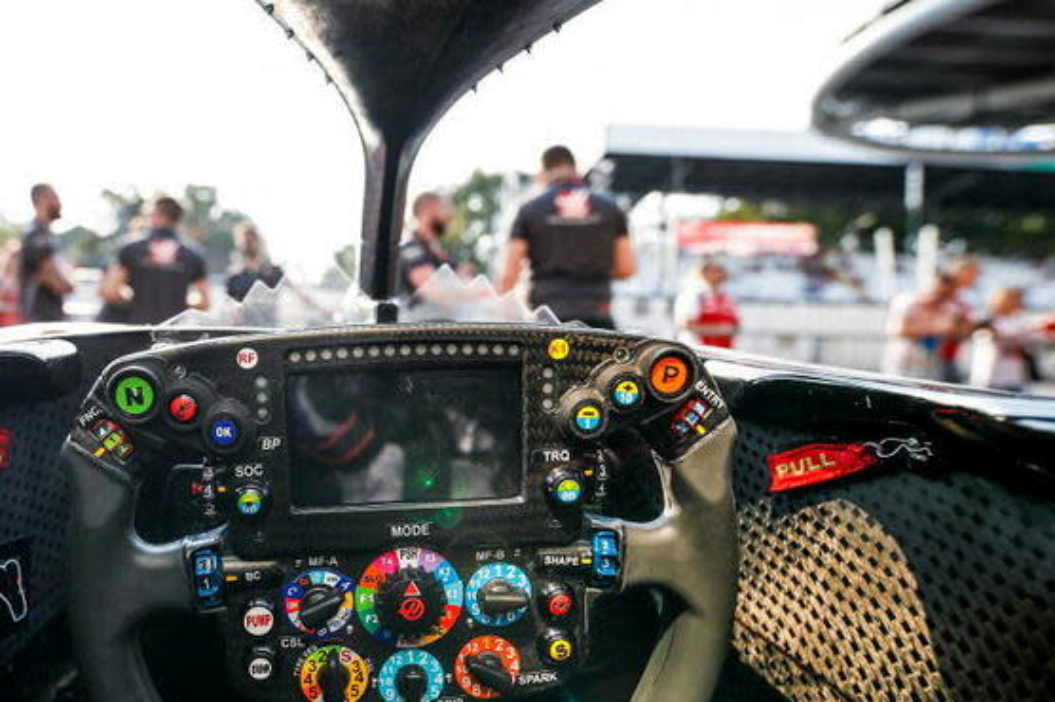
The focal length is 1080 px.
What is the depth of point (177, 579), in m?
0.42
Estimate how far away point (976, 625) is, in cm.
40.6
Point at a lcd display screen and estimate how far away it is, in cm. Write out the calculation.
Location: (405, 435)
Edge pixels: (291, 439), (518, 431)
Span in pixels = sqrt((518 - 291)**2 + (439 - 431)**2) = 227 px
Physical span ~ 9.6 cm
Distance from the camera = focal length * physical span / span in pixels = 1080 * 9.6 / 227 = 45.7 cm
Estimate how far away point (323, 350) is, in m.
0.43
